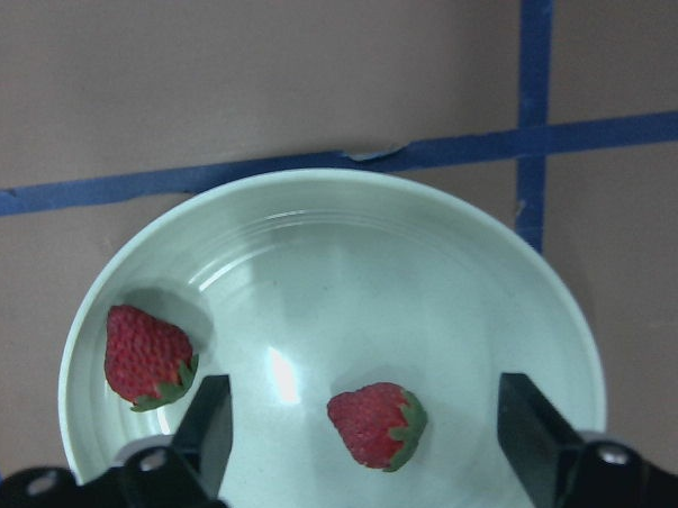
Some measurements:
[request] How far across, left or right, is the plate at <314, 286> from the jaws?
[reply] Left 1.7 centimeters
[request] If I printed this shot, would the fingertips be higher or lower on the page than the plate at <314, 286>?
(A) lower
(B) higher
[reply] (A)
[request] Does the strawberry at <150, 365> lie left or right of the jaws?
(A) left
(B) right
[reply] (A)
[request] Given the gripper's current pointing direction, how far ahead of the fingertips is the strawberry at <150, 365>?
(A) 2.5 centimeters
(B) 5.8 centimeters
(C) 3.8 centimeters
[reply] (A)
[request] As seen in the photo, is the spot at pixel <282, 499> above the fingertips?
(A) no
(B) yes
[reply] (A)
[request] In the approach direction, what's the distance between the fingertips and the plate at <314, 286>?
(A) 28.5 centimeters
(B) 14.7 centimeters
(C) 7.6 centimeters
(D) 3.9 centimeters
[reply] (D)
